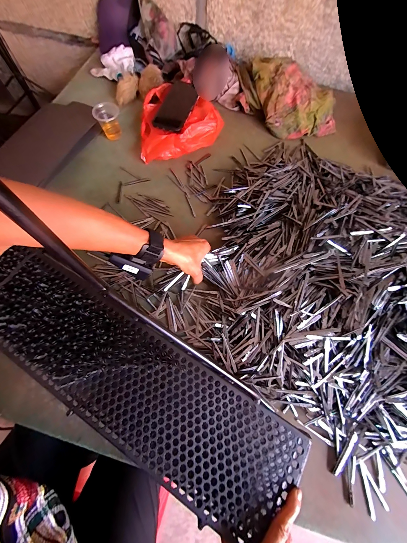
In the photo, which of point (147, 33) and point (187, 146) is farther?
point (147, 33)

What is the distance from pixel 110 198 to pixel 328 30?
2.527 ft

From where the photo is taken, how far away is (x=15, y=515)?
181 millimetres

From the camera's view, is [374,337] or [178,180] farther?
[178,180]

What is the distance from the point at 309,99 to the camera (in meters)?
0.573

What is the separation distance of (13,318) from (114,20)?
0.951 m

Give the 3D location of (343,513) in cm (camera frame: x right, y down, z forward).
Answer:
(20.6, 35.5, 31.5)

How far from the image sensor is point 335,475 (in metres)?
0.331

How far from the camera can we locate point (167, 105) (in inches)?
24.78

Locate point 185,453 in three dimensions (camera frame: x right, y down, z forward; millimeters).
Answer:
(-23, 237, 280)

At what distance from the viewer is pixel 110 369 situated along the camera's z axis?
314mm

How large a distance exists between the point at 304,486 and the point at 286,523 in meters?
0.115

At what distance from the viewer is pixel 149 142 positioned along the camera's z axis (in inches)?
21.24

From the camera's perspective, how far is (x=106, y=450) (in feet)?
1.093

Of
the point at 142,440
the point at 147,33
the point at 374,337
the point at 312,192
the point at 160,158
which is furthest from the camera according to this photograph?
the point at 147,33

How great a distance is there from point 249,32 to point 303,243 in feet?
2.384

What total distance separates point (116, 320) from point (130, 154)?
17.42 inches

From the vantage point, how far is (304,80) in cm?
58.1

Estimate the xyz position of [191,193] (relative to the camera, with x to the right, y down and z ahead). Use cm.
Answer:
(-2.9, -19.2, 52.8)

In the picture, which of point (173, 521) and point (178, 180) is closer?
point (178, 180)

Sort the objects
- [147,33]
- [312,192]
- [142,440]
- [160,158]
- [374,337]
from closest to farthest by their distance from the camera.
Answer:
[142,440]
[374,337]
[312,192]
[160,158]
[147,33]

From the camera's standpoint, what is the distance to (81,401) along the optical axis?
0.298 m

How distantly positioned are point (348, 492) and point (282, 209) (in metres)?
0.481
